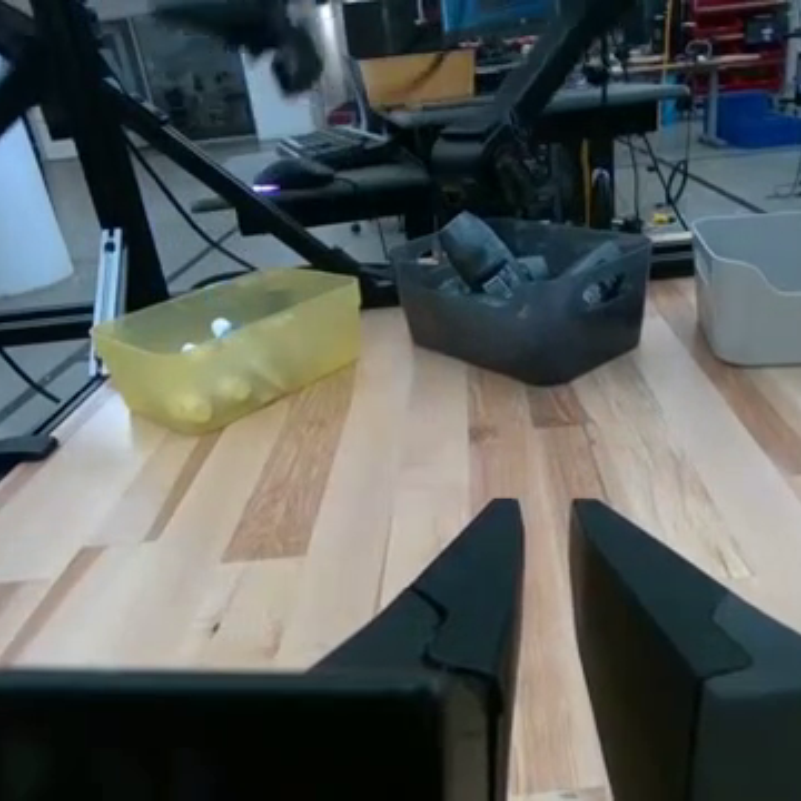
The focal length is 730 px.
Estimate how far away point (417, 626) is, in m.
0.07
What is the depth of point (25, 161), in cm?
389.9
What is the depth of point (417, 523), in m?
0.40
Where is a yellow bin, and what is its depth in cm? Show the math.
Position in the image: (228, 345)
Endpoints: (118, 390), (360, 305)
Size in the image = √((360 − 118)² + (390 − 305)²) = 256 px
Physical size ≈ 19.7 cm
Depth = focal length × physical size ÷ size in the image = 730 × 19.7 ÷ 256 = 56.2 cm
